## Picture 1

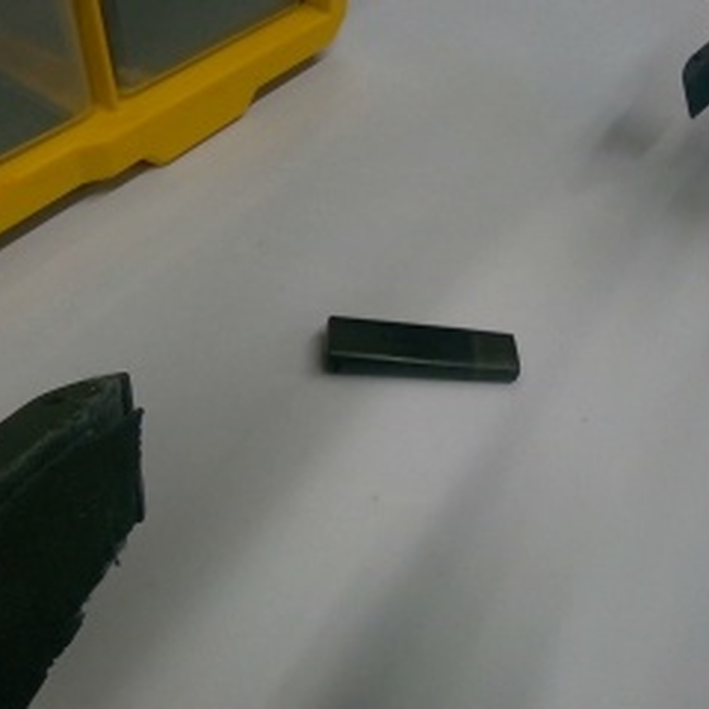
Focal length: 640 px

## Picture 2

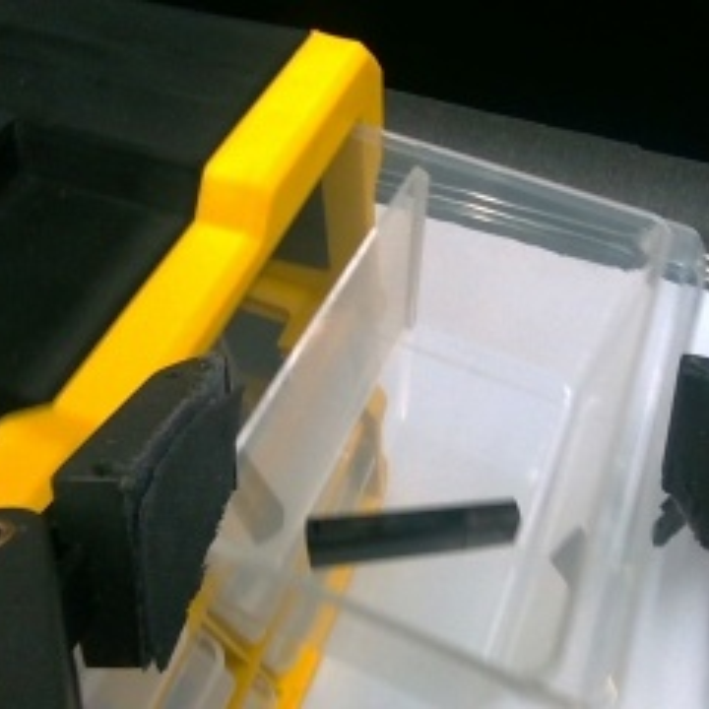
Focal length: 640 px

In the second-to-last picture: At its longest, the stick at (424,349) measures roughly 2.5 inches.
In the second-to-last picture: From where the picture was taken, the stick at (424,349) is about 8.0 inches away.
